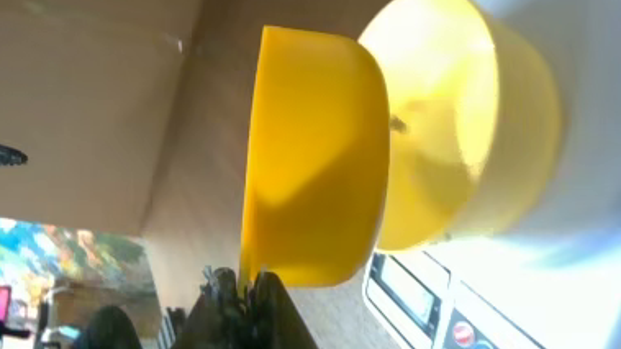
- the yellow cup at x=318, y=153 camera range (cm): 10.8
